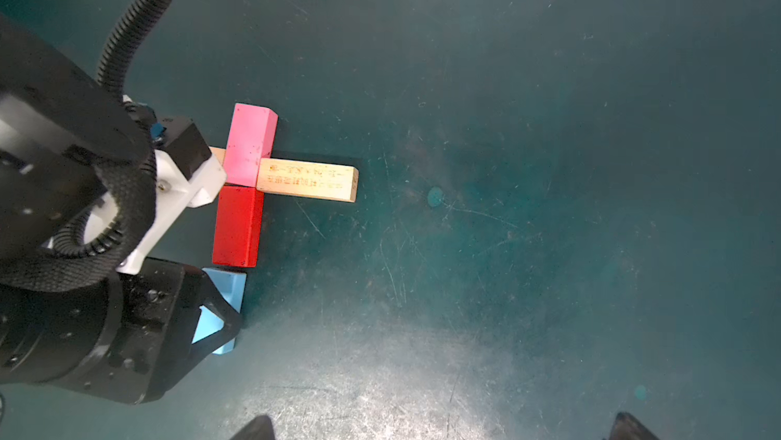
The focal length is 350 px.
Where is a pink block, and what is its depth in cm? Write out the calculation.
Pixel: (255, 122)
Edges: (241, 185), (257, 106)
Size in pixels = √((257 - 241)² + (185 - 106)²) = 81 px
Physical size ≈ 6.2 cm
Distance from the camera = focal length × physical size / size in pixels = 350 × 6.2 / 81 = 26.8 cm
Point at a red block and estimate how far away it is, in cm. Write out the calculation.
Pixel: (241, 200)
Edges: (216, 224), (260, 228)
Size in pixels = √((260 - 216)² + (228 - 224)²) = 44 px
Physical size ≈ 3.4 cm
Distance from the camera = focal length × physical size / size in pixels = 350 × 3.4 / 44 = 27.0 cm
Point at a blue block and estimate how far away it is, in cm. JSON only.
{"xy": [230, 282], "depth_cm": 27.6}
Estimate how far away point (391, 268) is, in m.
0.285
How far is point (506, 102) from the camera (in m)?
0.293
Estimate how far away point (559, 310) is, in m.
0.279
